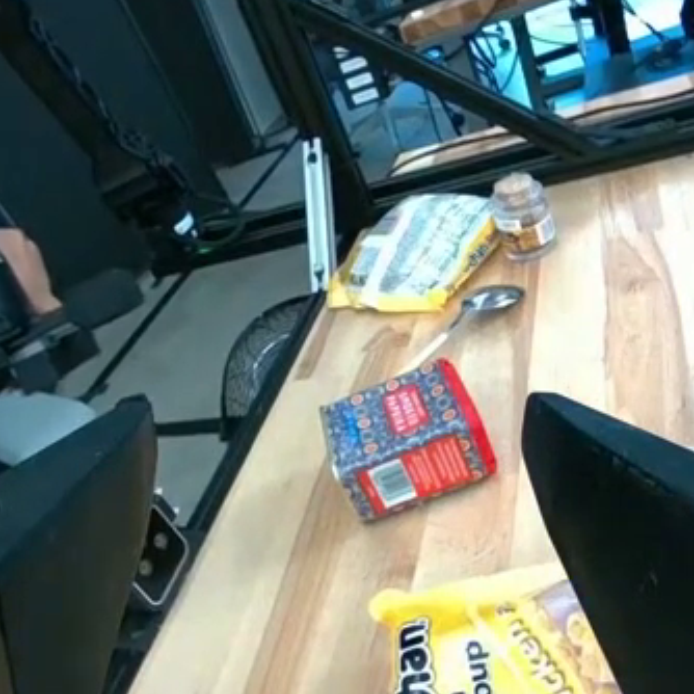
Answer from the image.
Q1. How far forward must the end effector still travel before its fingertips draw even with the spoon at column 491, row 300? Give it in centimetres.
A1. Roughly 37.0 centimetres.

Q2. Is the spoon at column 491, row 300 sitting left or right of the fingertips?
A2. Easy: right.

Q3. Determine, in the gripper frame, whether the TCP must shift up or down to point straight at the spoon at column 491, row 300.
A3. Move down.

